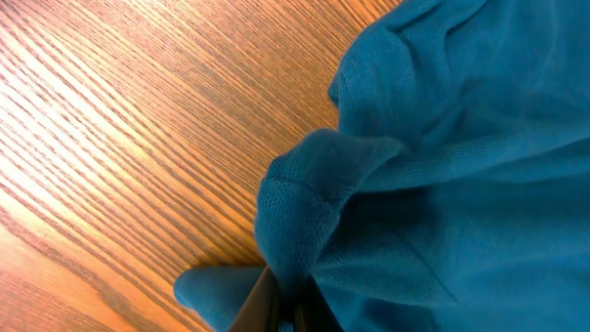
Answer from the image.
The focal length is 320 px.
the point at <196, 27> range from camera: 173 millimeters
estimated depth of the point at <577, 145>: 209 millimeters
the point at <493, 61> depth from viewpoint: 192 millimeters
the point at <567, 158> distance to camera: 212 millimeters
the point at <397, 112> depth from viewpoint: 193 millimeters
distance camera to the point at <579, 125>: 203 millimeters
